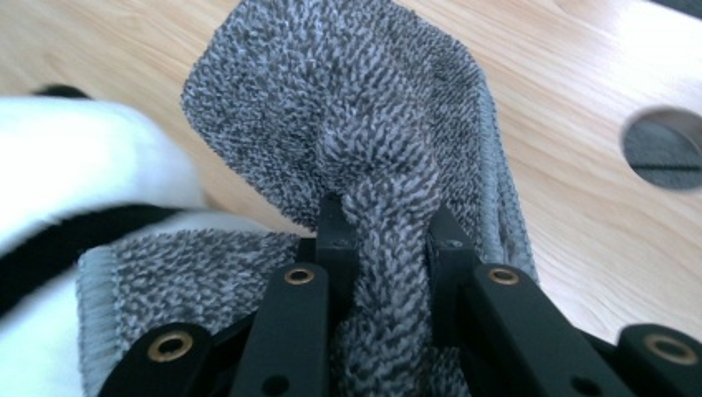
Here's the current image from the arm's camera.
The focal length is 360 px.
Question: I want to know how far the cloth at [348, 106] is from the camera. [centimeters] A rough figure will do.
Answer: Roughly 8 centimeters from the viewpoint.

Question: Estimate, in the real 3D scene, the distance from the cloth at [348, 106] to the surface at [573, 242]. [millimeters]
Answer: Somewhere around 160 millimeters.

